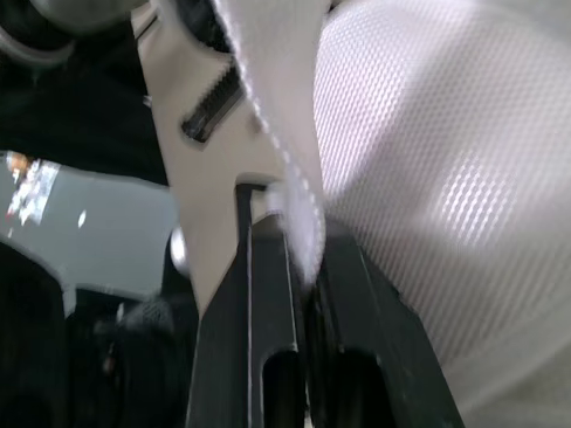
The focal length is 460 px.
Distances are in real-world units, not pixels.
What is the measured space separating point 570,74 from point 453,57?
2.2cm

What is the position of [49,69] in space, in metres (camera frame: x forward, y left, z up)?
(0.273, 0.148, 0.090)

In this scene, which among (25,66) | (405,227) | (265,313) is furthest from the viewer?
(25,66)

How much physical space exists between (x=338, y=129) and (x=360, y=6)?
32 mm

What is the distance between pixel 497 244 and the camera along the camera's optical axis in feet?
0.247

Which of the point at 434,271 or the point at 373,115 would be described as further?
the point at 373,115

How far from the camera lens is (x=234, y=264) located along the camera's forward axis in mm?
72

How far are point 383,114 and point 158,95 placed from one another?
21.1cm

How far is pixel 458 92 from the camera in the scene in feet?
0.314

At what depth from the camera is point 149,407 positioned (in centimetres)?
30.0

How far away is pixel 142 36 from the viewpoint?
319 millimetres

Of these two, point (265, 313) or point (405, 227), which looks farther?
point (405, 227)

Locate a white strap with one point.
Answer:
(291, 178)

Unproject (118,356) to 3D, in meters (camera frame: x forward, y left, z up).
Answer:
(0.294, 0.108, -0.092)

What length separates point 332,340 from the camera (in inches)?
2.45

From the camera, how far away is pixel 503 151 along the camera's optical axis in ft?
0.270

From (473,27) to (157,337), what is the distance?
29.1cm

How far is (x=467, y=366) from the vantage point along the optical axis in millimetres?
76
